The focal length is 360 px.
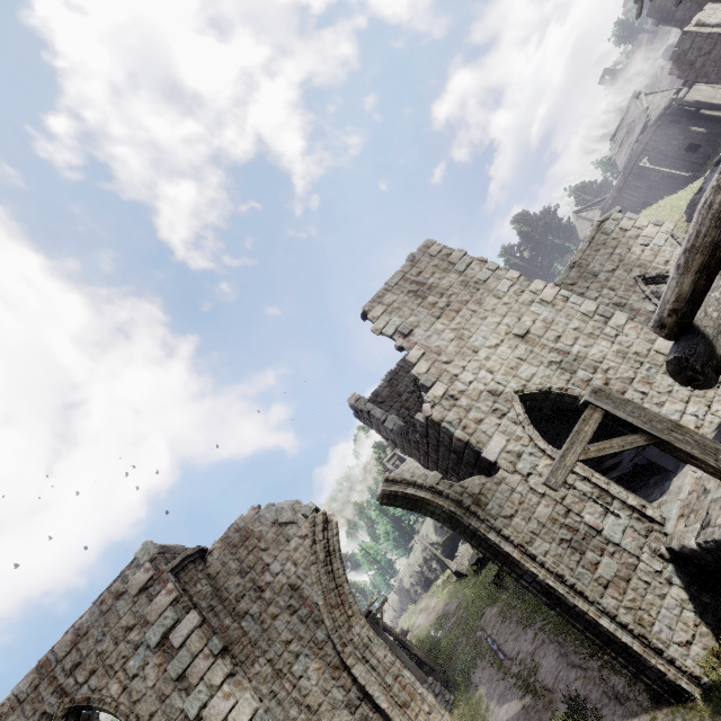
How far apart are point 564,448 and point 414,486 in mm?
5105

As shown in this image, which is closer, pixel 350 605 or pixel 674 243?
pixel 350 605

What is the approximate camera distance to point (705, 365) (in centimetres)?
457

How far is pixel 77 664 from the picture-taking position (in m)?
8.14

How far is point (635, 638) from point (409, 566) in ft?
166

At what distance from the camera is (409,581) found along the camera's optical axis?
51.2m

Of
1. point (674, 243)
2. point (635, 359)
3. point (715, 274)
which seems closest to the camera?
point (715, 274)

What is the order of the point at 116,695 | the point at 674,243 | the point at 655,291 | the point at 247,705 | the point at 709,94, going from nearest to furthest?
the point at 247,705 → the point at 116,695 → the point at 674,243 → the point at 655,291 → the point at 709,94

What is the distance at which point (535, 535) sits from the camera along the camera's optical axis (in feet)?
27.0

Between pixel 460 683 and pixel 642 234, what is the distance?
20.4 m

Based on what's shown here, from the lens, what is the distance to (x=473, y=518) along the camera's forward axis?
8.51 meters

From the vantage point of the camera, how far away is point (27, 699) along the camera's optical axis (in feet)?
26.2

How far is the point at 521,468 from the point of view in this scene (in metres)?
8.98

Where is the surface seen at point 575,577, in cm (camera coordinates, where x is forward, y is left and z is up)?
(772, -460, -465)

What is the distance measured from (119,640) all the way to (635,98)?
53.5 meters

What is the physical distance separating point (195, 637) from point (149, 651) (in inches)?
44.9

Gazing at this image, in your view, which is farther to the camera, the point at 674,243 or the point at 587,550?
the point at 674,243

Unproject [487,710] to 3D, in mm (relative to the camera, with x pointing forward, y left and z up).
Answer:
(12578, -4422, -12205)

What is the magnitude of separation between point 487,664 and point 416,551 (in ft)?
107

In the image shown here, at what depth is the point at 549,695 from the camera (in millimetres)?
10070

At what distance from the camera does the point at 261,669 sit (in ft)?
25.2

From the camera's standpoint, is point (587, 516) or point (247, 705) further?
point (587, 516)

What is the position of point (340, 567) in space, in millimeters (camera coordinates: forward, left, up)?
(8758, 479, -5022)
